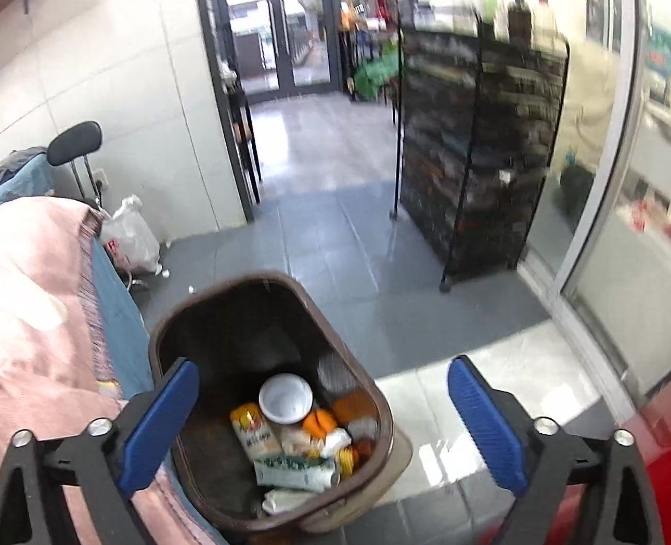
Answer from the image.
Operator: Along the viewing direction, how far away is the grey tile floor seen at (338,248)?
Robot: Depth: 125.3 cm.
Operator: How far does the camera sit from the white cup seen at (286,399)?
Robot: That's 52.7 cm.
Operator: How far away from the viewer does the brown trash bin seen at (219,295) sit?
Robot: I'd estimate 40.1 cm.
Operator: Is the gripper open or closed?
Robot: The gripper is open.
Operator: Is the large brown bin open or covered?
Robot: The large brown bin is open at the top.
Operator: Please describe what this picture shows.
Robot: The picture shows a gripper with blue pads above a brown bin holding assorted discarded items, in a tiled room with a pink cloth on the left and a dark shelf cart near a doorway.
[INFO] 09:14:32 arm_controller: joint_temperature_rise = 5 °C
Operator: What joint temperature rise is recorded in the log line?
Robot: The recorded joint temperature rise is 5 °C.
